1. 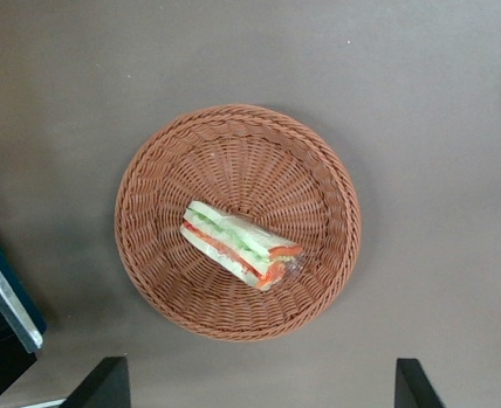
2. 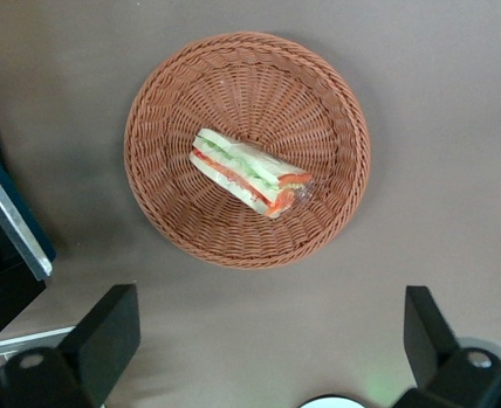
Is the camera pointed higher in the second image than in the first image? no
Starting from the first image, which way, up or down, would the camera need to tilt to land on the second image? down
